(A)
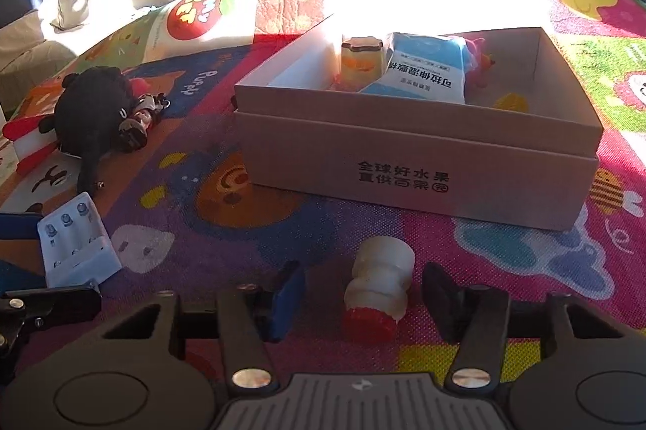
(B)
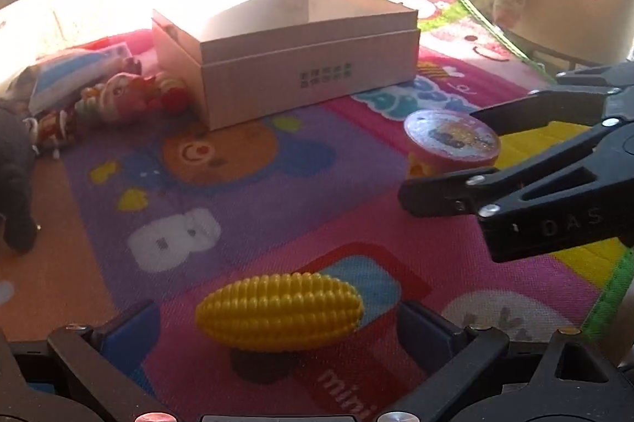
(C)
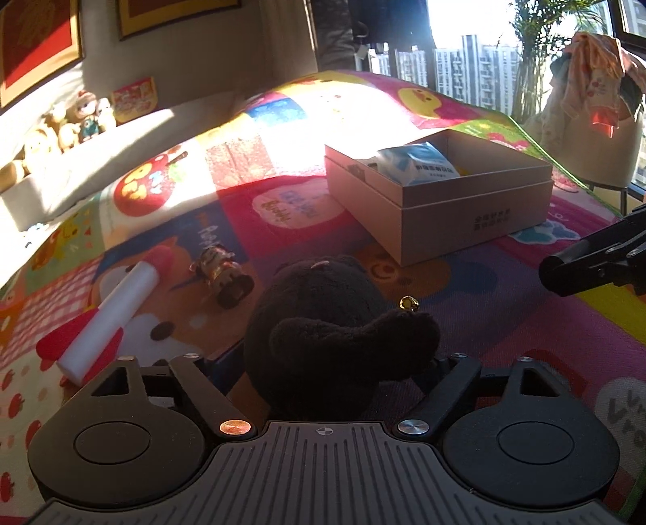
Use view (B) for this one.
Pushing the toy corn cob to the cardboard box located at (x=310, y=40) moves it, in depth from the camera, farther
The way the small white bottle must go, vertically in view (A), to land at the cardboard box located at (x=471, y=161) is up.
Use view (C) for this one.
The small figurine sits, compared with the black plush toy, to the left in the photo.
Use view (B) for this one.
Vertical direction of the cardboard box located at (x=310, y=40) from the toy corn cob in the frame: up
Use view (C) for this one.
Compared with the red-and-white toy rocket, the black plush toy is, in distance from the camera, closer.
